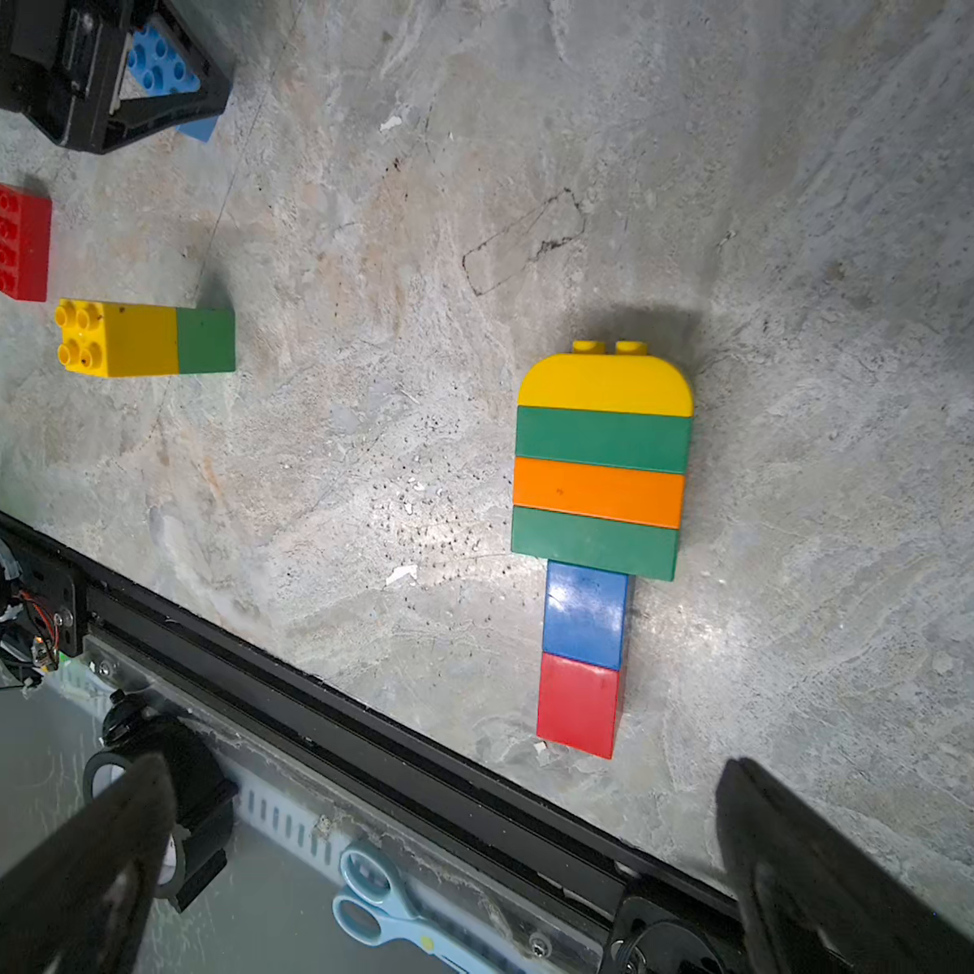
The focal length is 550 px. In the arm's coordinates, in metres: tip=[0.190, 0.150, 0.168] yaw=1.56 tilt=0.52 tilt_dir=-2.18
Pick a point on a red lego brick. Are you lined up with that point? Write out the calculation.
Red lego brick: at (19, 214)
Where the gripper would land: (588, 561)
Gap right in the picture ≈ -0.370 m
Gap up in the picture ≈ 0.159 m
Picture right, in the arm's axes = (cos(yaw), sin(yaw)) = (cos(1.56), sin(1.56)) = (0.011, 1.000)
Picture up, in the arm's axes = (-sin(yaw), cos(yaw)) = (-1.000, 0.011)
Move = gap right × picture right + gap up × picture up = -0.370 × (0.011, 1.000) + 0.159 × (-1.000, 0.011) = (-0.163, -0.368) m
Target = tip + move = (0.190, 0.150) + (-0.163, -0.368) = (0.027, -0.218) m
Length of the move = √((-0.163)² + (-0.368)²) = 0.402 m
Lined up (within 0.02 m)? 0.402 ≥ 0.02, so no
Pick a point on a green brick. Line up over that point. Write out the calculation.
Green brick: at (636, 549)
Where the gripper would land: (588, 561)
Gap right in the picture ≈ 0.018 m
Gap up in the picture ≈ 0.007 m
Picture right, in the arm's axes = (cos(yaw), sin(yaw)) = (cos(1.56), sin(1.56)) = (0.011, 1.000)
Picture up, in the arm's axes = (-sin(yaw), cos(yaw)) = (-1.000, 0.011)
Move = gap right × picture right + gap up × picture up = 0.018 × (0.011, 1.000) + 0.007 × (-1.000, 0.011) = (-0.007, 0.018) m
Target = tip + move = (0.190, 0.150) + (-0.007, 0.018) = (0.183, 0.168) m
Length of the move = √((-0.007)² + 0.018²) = 0.019 m
Lined up before the move (within 0.02 m)? 0.019 < 0.02, so yes
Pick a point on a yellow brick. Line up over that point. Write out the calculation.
Yellow brick: at (117, 339)
Where the gripper would land: (588, 561)
Gap right in the picture ≈ -0.212 m
Gap up in the picture ≈ 0.081 m
Picture right, in the arm's axes = (cos(yaw), sin(yaw)) = (cos(1.56), sin(1.56)) = (0.011, 1.000)
Picture up, in the arm's axes = (-sin(yaw), cos(yaw)) = (-1.000, 0.011)
Move = gap right × picture right + gap up × picture up = -0.212 × (0.011, 1.000) + 0.081 × (-1.000, 0.011) = (-0.083, -0.211) m
Target = tip + move = (0.190, 0.150) + (-0.083, -0.211) = (0.107, -0.061) m
Length of the move = √((-0.083)² + (-0.211)²) = 0.227 m
Lined up before the move (within 0.02 m)? 0.227 ≥ 0.02, so no
